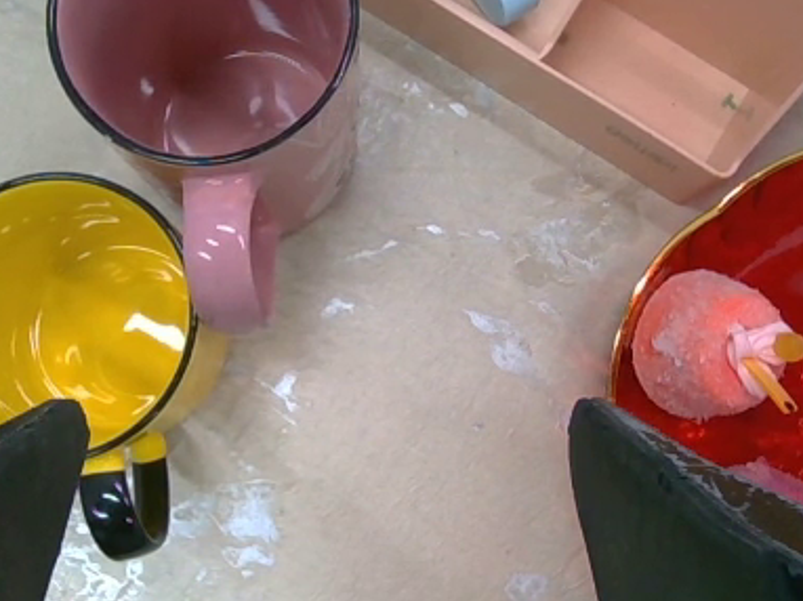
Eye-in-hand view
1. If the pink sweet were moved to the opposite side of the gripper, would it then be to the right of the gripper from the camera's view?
no
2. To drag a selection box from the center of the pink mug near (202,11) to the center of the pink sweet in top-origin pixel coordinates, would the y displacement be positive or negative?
positive
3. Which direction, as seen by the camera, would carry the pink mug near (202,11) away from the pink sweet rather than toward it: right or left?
left
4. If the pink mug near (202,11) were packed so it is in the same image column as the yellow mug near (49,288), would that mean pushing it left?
yes
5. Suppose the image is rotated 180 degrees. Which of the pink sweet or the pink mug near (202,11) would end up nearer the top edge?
the pink sweet
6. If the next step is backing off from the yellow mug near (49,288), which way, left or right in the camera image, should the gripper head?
right
